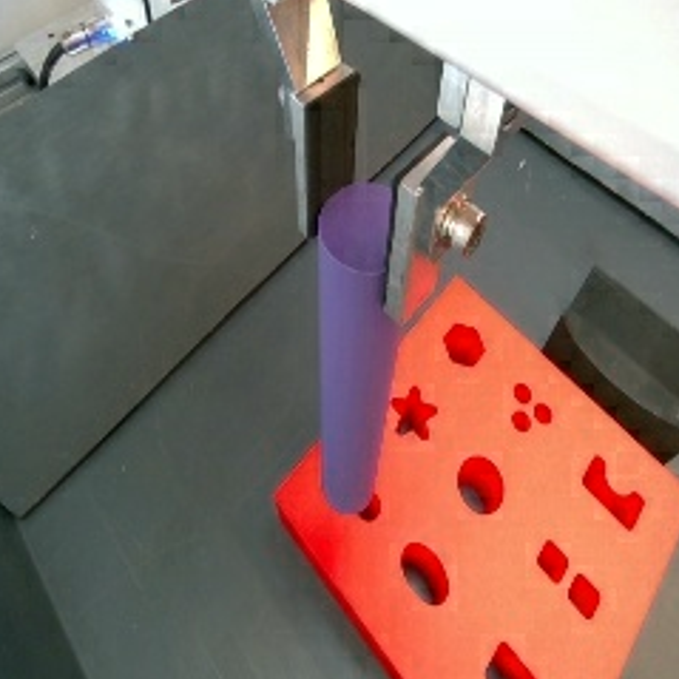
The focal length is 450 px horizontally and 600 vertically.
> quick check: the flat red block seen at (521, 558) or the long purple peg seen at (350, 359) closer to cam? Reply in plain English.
Looking at the flat red block seen at (521, 558) and the long purple peg seen at (350, 359), what sits nearer the lens is the long purple peg.
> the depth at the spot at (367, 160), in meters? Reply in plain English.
The distance from the camera to the spot at (367, 160) is 0.536 m.
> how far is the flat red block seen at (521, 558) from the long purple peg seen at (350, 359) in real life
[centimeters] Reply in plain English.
The long purple peg seen at (350, 359) and the flat red block seen at (521, 558) are 22.0 cm apart.
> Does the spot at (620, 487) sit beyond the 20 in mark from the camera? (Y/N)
N
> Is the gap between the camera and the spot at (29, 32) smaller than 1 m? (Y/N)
Y
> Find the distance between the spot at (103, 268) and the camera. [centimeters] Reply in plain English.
The spot at (103, 268) lies at roughly 38.6 cm from the camera.
